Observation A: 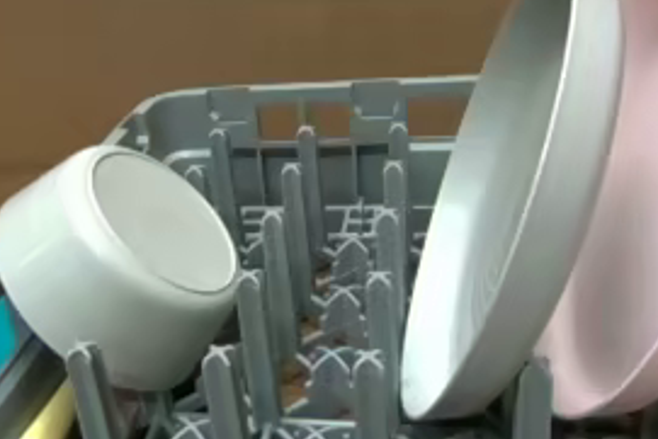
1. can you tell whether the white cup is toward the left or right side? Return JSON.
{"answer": "left"}
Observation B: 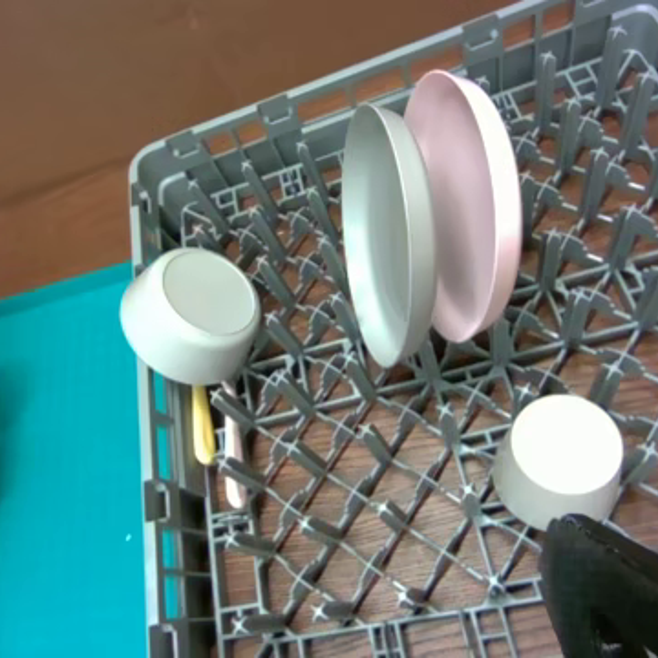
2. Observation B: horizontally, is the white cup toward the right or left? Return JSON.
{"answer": "left"}
